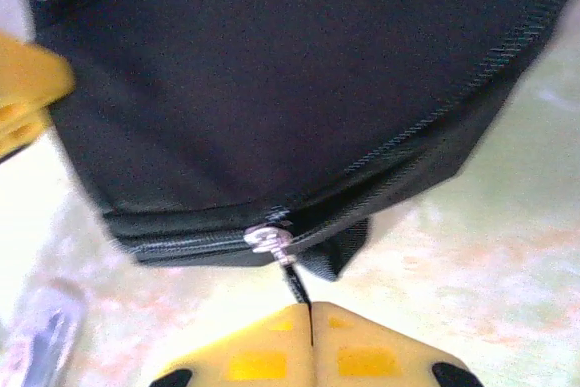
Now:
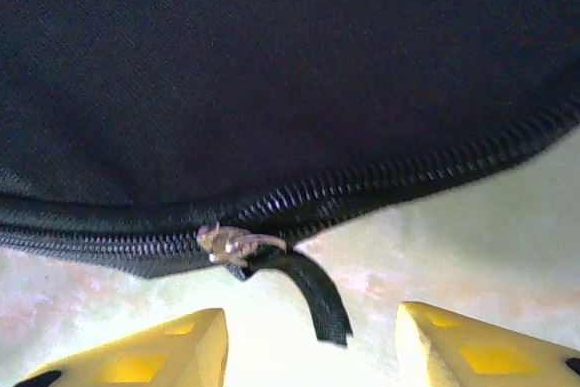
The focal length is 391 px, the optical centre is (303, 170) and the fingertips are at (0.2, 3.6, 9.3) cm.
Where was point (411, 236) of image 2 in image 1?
[426, 218]
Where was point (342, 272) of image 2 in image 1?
[380, 258]
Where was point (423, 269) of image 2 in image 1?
[443, 241]
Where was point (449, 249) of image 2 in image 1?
[459, 221]
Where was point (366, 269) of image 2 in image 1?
[399, 251]
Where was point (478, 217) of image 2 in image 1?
[473, 192]
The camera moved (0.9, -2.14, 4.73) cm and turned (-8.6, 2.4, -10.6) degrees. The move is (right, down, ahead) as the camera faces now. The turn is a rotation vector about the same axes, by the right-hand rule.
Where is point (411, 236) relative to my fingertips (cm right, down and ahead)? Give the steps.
Same point in image 1: (426, 218)
Lens distortion: small
Without the rotation = (426, 218) rotated by (8.6, -2.4, 10.6) degrees = (402, 179)
Shift in y = 179 - 236 = -57 px
Pixels from centre = 179 - 170 = 9 px
Depth = (focal length · move down - pixels from centre · move ahead) / shift = (391 · (-2.14) - 9 · 4.73) / (-57) = (-836.74 - 42.57) / (-57) = -879.31 / (-57) = 15.4 cm
Right of the camera = (x - centre x) · depth / focal length = (411 - 303) · 15.4 / 391 = 4.3 cm
Down from the camera = (y - centre y) · depth / focal length = (236 - 170) · 15.4 / 391 = 2.6 cm
Offset = (right, down, depth) - fingertips = (4.3, 2.6, 15.4) - (0.2, 3.6, 9.3) = (4.1, -1.0, 6.1) cm
Between the fingers? no
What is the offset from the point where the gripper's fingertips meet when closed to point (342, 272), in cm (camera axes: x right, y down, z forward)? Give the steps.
Same point in image 1: (380, 258)
Lens distortion: small
Without the rotation = (380, 258) rotated by (8.6, -2.4, 10.6) degrees = (350, 209)
Shift in y = 209 - 272 = -63 px
Pixels from centre = 209 - 170 = 39 px
Depth = (focal length · move down - pixels from centre · move ahead) / shift = (391 · (-2.14) - 39 · 4.73) / (-63) = (-836.74 - 184.47) / (-63) = -1021.21 / (-63) = 16.2 cm
Right of the camera = (x - centre x) · depth / focal length = (342 - 303) · 16.2 / 391 = 1.6 cm
Down from the camera = (y - centre y) · depth / focal length = (272 - 170) · 16.2 / 391 = 4.2 cm
Offset = (right, down, depth) - fingertips = (1.6, 4.2, 16.2) - (0.2, 3.6, 9.3) = (1.4, 0.6, 6.9) cm
Between the fingers? no
